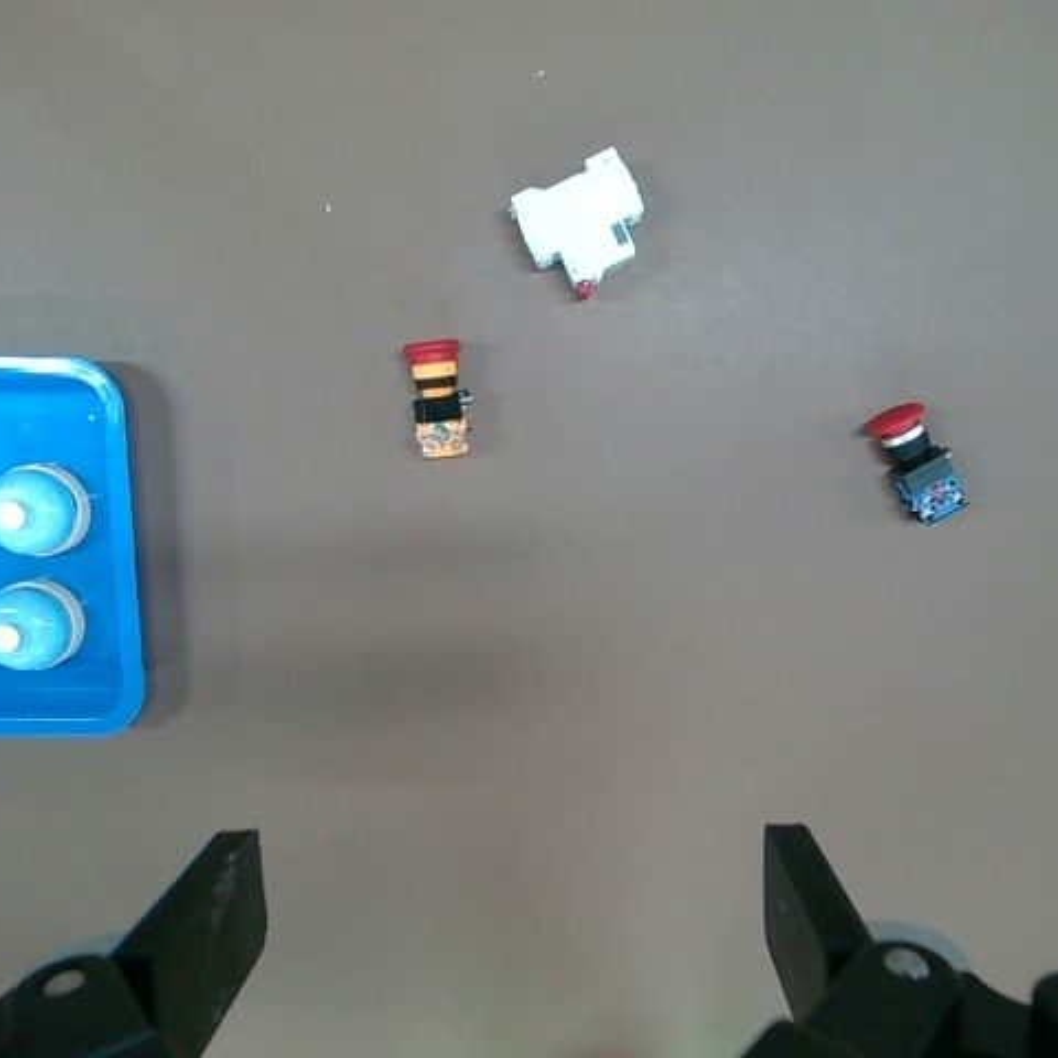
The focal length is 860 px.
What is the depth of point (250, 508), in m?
0.604
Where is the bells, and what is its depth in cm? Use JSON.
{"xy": [29, 510], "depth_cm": 56.3}
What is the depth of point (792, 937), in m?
0.131
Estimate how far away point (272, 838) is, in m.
0.642
